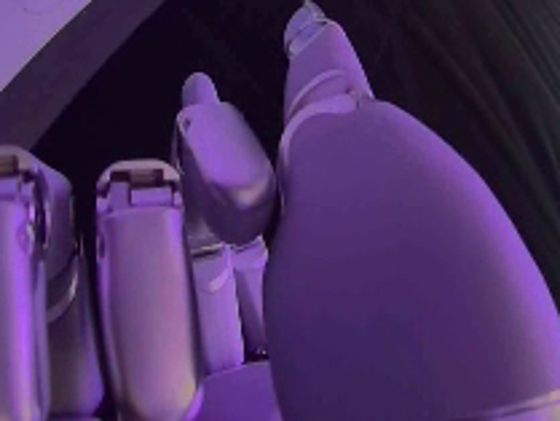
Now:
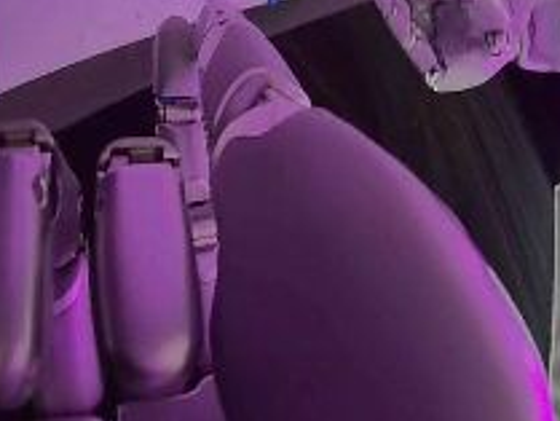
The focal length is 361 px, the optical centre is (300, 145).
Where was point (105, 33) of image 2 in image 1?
[48, 15]
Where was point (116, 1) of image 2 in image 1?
out of view
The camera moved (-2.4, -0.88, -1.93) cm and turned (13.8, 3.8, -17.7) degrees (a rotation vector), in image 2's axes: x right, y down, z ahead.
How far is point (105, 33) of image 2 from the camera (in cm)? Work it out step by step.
In image 1: (48, 15)
Lens distortion: too large to triangulate
Depth ≈ 22.9 cm
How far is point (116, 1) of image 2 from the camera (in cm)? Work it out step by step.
In image 1: out of view, so can't triangulate
Depth ≈ 20.9 cm
